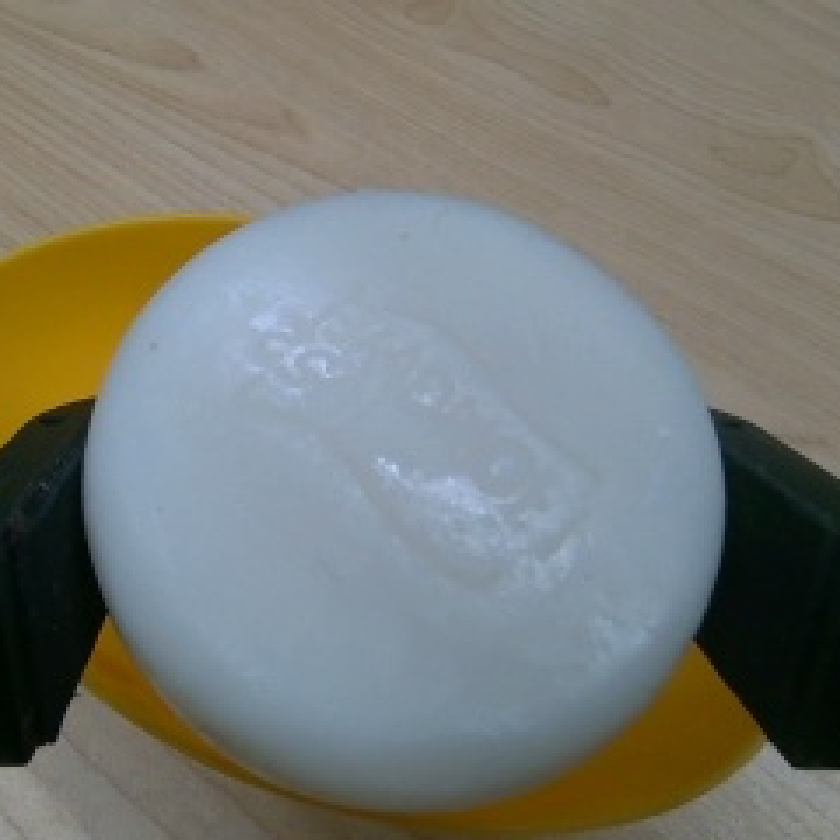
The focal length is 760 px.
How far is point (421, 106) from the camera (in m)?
0.20
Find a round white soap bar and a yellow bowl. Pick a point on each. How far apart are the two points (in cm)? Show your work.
Round white soap bar: pixel (404, 481), depth: about 6.7 cm
Yellow bowl: pixel (22, 334), depth: about 12.2 cm
Offset in the image plane: about 5.8 cm
Depth offset = 12.2 - 6.7 = 5.5 cm
Distance = sqrt(offset in the image plane^2 + depth offset^2) = sqrt(5.8^2 + 5.5^2) = 8.0 cm
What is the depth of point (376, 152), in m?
0.20
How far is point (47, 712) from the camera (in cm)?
7.0
